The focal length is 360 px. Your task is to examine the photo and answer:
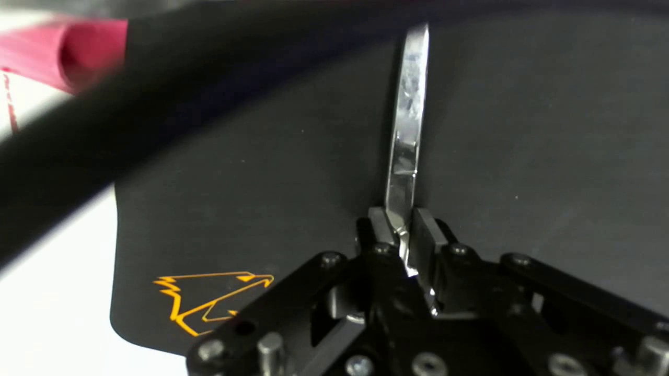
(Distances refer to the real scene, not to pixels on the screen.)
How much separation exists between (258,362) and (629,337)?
92 mm

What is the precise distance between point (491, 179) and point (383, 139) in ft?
0.177

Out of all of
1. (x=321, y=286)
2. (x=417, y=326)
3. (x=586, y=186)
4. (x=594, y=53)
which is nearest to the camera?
(x=417, y=326)

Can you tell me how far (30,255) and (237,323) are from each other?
0.554ft

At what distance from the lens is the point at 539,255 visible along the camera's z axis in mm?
180

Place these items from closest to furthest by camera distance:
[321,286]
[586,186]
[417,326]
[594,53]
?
1. [417,326]
2. [321,286]
3. [594,53]
4. [586,186]

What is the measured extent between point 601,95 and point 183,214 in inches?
7.57

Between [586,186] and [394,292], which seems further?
[586,186]

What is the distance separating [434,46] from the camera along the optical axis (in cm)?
14.1

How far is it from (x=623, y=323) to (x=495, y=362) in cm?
4.2

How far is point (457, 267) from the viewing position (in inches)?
4.44

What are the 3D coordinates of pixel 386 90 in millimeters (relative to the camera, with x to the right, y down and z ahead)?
(24, -40, 148)

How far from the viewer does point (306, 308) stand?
100mm

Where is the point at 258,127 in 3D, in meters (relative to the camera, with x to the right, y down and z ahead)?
(-0.031, -0.026, 0.156)

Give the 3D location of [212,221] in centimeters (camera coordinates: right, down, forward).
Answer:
(-5.8, 1.7, 17.7)

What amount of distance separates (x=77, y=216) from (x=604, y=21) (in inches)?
9.72

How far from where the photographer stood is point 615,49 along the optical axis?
0.460 ft

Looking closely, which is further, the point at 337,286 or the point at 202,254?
the point at 202,254

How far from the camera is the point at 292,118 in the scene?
0.154 meters

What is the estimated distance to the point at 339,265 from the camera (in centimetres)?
11.9

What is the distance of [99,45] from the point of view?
13.8 centimetres

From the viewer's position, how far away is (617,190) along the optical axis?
0.165 m

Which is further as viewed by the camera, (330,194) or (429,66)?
(330,194)
